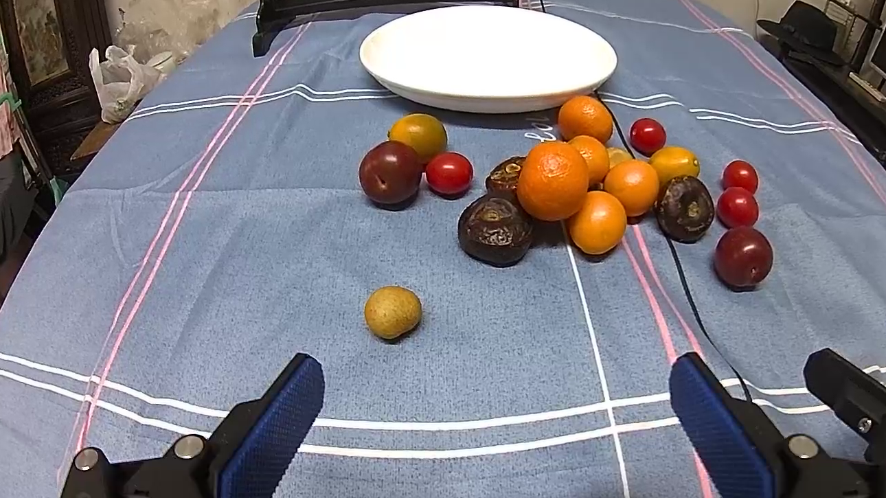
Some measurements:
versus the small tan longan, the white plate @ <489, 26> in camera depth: farther
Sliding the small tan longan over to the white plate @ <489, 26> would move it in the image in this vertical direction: up.
